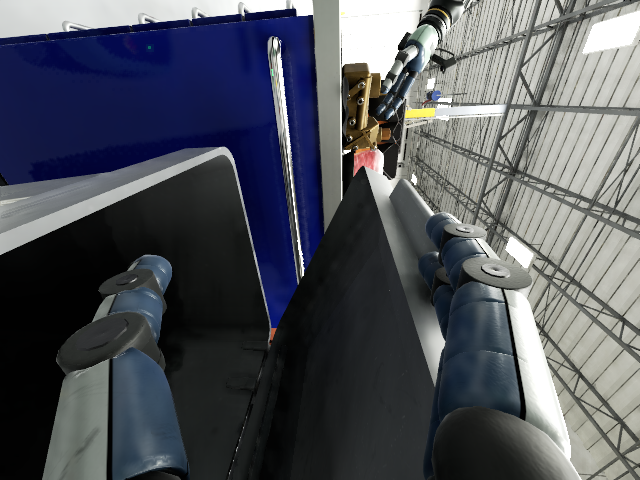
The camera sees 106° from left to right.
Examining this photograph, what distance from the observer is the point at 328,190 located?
0.553 meters

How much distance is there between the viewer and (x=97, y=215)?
1.526ft

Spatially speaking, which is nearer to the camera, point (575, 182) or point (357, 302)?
point (357, 302)

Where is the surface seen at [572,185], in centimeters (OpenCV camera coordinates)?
(806.2, -174.0, 770.1)

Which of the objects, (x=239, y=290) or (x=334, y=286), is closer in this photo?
(x=334, y=286)

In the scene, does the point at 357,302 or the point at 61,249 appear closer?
the point at 357,302

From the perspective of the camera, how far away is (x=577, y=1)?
750.3cm

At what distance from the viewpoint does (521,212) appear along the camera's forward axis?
9917 millimetres

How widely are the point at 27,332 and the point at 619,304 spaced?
1056.2 cm

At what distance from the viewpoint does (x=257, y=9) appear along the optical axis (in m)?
2.919

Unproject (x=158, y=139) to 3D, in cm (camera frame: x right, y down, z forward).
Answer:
(-35.8, -22.3, 53.4)

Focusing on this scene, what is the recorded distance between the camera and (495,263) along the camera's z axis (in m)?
0.076

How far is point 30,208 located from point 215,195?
0.912 feet

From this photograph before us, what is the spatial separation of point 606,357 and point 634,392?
862mm

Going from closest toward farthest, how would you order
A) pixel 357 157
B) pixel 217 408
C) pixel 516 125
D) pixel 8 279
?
pixel 217 408
pixel 8 279
pixel 357 157
pixel 516 125

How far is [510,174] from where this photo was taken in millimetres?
10084

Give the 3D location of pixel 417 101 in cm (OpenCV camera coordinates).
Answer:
(830.7, -1180.1, 2055.0)

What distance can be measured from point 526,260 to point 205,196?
10.581 m

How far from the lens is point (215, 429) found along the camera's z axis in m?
0.439

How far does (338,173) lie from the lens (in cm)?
53.2

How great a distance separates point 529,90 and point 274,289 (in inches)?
482.56

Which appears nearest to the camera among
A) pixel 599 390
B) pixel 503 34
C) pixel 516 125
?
pixel 599 390

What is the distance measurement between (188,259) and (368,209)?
38.6 cm
